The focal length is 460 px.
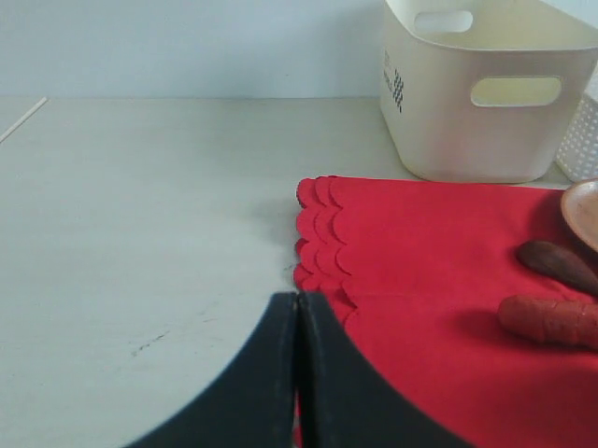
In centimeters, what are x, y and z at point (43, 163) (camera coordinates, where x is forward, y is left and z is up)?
(51.8, 28.3, 4.4)

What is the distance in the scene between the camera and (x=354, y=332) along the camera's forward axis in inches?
12.55

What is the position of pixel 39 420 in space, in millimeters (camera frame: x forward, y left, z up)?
(276, 153, -129)

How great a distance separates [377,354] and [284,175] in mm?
242

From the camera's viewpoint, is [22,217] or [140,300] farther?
[22,217]

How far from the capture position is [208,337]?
325 mm

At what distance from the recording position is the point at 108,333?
1.075 feet

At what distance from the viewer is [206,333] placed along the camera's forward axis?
328 millimetres

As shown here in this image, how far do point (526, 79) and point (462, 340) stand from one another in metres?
0.317

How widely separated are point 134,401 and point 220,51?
1.560 ft

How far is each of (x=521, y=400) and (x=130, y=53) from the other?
1.967 feet

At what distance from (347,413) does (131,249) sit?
14.42 inches

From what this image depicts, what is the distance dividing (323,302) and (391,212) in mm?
321

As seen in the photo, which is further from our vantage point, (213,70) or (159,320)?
(213,70)

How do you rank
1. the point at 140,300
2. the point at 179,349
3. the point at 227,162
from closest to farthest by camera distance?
1. the point at 179,349
2. the point at 140,300
3. the point at 227,162

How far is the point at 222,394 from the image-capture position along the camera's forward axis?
0.071 metres

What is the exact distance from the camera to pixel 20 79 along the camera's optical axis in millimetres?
654

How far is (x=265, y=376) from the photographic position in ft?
0.254

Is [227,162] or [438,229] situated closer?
[438,229]

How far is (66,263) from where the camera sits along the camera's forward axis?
386 mm

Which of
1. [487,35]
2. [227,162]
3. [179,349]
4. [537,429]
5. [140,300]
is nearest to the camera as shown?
[537,429]

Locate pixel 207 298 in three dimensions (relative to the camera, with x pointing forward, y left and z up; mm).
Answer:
(355, 69, -73)

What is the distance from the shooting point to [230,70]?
0.645 metres
